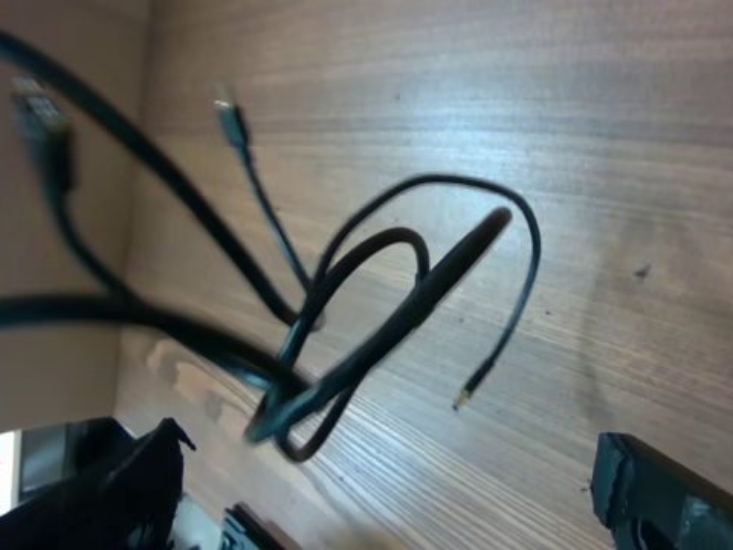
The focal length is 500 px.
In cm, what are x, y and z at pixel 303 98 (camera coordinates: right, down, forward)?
(-7.0, -19.7, 55.6)

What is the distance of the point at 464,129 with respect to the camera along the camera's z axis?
1.365ft

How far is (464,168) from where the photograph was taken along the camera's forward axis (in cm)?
41.7

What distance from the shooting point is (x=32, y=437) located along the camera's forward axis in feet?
6.96

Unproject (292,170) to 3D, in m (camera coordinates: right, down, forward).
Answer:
(-0.083, -0.119, 0.569)

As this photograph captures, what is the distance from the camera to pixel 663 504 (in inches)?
2.83

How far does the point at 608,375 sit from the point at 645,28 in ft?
0.78

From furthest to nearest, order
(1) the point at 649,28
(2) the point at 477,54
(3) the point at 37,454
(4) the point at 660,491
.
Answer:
(3) the point at 37,454 > (2) the point at 477,54 > (1) the point at 649,28 > (4) the point at 660,491

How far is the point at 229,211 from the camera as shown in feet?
2.15

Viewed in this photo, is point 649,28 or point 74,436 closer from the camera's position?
point 649,28

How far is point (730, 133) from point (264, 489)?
595mm

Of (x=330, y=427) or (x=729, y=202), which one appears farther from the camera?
(x=330, y=427)

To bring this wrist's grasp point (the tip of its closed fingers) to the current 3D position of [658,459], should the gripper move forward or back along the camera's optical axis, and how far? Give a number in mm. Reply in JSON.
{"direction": "back", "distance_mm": 18}

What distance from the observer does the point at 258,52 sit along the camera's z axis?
610 mm

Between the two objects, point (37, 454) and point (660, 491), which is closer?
point (660, 491)

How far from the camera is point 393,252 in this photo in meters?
0.47

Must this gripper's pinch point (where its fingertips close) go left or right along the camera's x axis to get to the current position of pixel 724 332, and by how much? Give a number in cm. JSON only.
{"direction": "right", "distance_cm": 21.7}

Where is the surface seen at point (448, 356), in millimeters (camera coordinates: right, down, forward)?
(72, 72, 432)

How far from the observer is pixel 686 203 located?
1.003 feet

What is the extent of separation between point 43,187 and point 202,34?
1.089ft

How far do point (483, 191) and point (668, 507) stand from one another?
0.35 metres

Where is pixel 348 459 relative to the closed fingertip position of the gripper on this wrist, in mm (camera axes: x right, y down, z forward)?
(-23, 157, 424)

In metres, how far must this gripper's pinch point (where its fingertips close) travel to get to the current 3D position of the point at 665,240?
0.30

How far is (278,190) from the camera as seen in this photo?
58.7 centimetres

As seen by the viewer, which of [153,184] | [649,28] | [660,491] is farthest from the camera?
[153,184]

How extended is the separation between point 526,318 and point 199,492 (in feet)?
1.89

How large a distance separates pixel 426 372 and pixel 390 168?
0.634 feet
